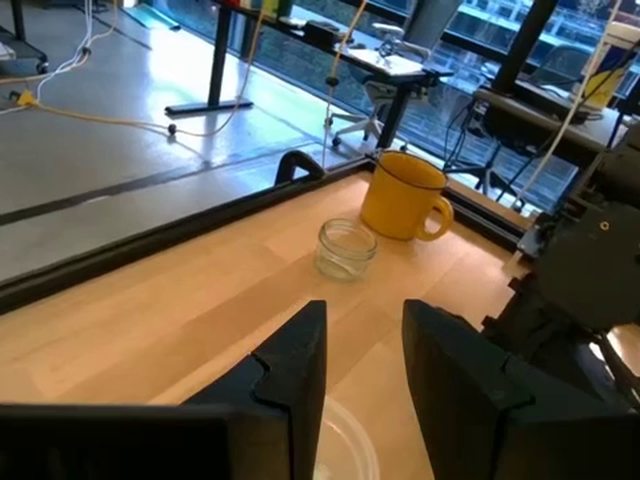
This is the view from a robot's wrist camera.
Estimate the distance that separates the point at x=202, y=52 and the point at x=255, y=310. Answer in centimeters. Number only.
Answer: 443.7
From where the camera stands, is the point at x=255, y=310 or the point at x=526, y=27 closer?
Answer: point at x=255, y=310
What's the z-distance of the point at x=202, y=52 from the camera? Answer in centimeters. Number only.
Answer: 428.2
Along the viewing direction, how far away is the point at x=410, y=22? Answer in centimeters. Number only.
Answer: 314.6
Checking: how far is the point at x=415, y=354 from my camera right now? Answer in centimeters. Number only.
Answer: 9.4
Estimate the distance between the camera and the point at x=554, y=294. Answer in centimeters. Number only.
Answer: 29.3
